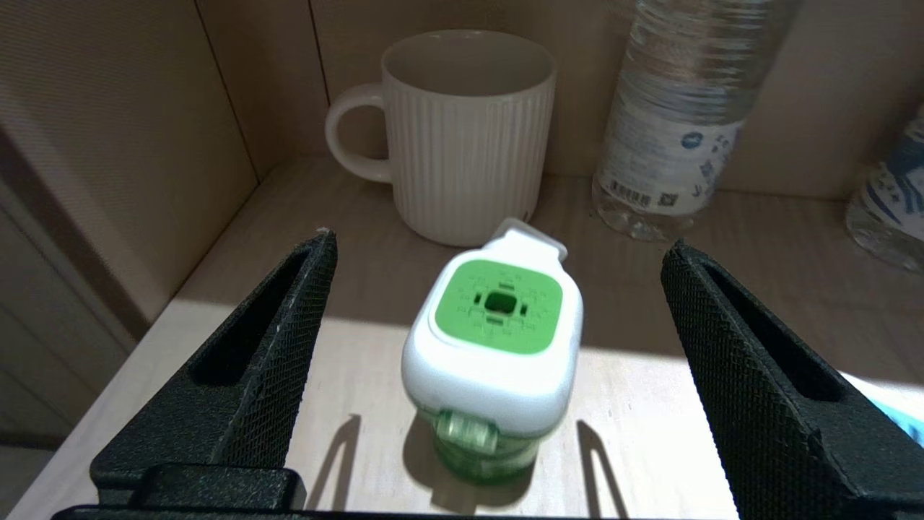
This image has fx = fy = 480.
### teleop here, will the ribbed cream mug at <476, 66> fit between the pads at 5 cm open? Return a boolean.
False

### Tell me the distance from the viewpoint to the ribbed cream mug at <476, 66>. Roughly is fine. Tell me briefly.
Close to 27 cm.

